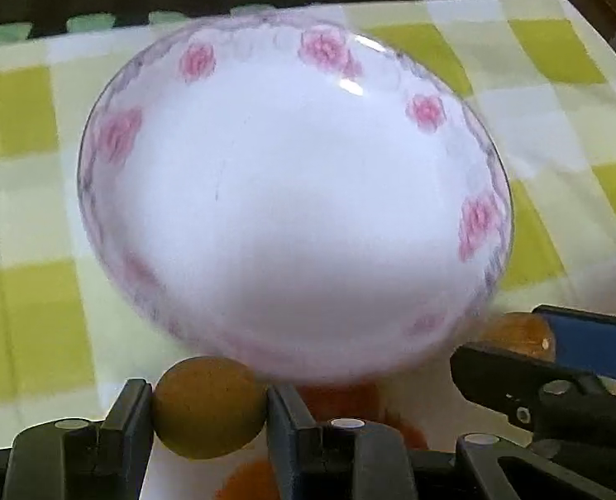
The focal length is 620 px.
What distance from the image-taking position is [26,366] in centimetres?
21.4

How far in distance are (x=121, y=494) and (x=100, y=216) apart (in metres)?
0.14

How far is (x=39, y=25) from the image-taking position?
0.984 ft

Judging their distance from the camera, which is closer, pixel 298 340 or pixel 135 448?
pixel 135 448

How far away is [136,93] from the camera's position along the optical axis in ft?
0.84

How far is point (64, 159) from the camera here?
26.1cm

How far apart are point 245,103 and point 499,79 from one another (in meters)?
0.15

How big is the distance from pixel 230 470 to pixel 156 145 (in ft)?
0.46

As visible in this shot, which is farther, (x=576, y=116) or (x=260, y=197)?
(x=576, y=116)

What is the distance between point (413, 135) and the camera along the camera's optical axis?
29.3 cm

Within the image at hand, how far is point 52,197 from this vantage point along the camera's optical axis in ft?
0.82

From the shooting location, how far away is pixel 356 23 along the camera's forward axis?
0.34 m

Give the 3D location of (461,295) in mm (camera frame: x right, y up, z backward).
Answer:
(62, -18, -241)

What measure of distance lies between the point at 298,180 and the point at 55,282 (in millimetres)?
114

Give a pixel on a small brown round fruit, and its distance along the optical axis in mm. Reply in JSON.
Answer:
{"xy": [210, 415], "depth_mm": 139}

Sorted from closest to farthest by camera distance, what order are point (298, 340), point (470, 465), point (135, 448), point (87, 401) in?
1. point (470, 465)
2. point (135, 448)
3. point (87, 401)
4. point (298, 340)

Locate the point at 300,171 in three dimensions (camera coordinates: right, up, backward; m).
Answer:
(-0.003, 0.035, -0.277)

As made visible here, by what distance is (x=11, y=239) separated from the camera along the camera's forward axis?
0.779ft
